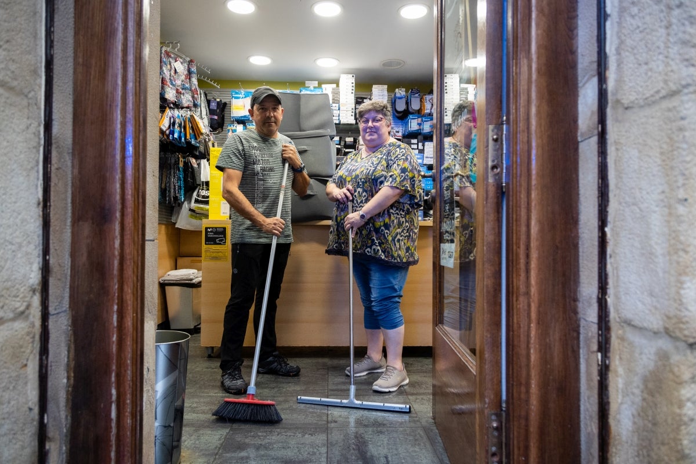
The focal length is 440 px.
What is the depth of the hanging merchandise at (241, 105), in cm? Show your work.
Edge pixels: (243, 89), (243, 120)
Real size: about 34.1 cm
Size in the image = 120 - 89 = 31 px
Depth = focal length * real size / size in the image = 440 * 34.1 / 31 = 484.0 cm
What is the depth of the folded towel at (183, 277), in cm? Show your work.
Edge pixels: (160, 278), (201, 278)
Real size: about 36.9 cm
Size in the image = 201 - 160 = 41 px
Depth = focal length * real size / size in the image = 440 * 36.9 / 41 = 396.0 cm
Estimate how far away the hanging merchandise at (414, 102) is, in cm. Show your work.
Edge pixels: (414, 88), (414, 113)
Real size: about 28.4 cm
Size in the image = 113 - 88 = 25 px
Depth = focal length * real size / size in the image = 440 * 28.4 / 25 = 499.8 cm
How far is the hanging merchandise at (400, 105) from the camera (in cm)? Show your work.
Edge pixels: (399, 88), (400, 119)
Real size: about 35.2 cm
Size in the image = sqrt((400 - 399)^2 + (119 - 88)^2) = 31 px
Depth = focal length * real size / size in the image = 440 * 35.2 / 31 = 499.6 cm
